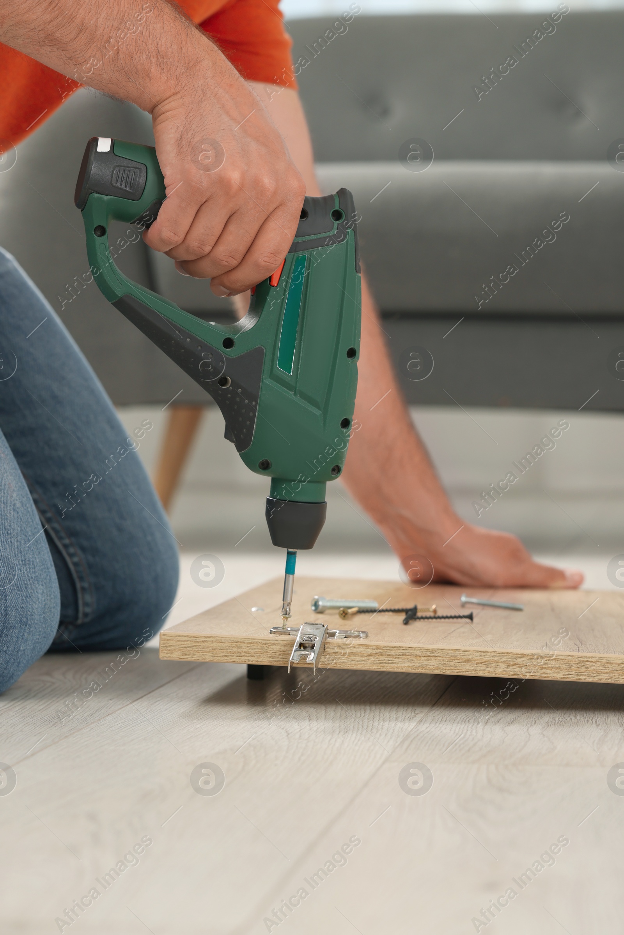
The straight-line distance between the electric screwdriver at (261, 350) and the teal label on drill at (291, 316) is 0.029 metres.
Side to side, the width of the teal label on drill at (291, 316) is about 0.010 metres.
End to end, the teal label on drill at (291, 316) spans about 0.077 metres.
The depth of the electric screwdriver at (261, 350) is 0.851 metres.
